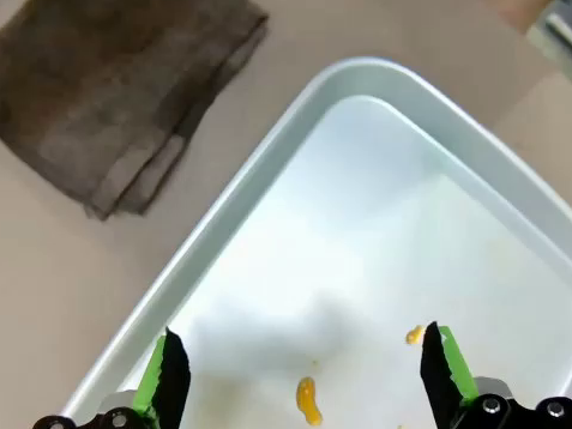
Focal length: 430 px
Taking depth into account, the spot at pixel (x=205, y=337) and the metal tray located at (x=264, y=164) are 4.0 in apart.
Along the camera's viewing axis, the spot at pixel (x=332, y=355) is 9.6 in out.
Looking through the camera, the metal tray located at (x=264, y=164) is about 9.4 in away.
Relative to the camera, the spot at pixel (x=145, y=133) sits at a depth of 9.3 in.
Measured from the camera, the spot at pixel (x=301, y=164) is 10.2 in away.
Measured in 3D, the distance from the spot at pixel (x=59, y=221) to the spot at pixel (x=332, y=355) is 7.1 in.
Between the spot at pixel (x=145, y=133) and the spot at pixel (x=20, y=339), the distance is 5.8 in.
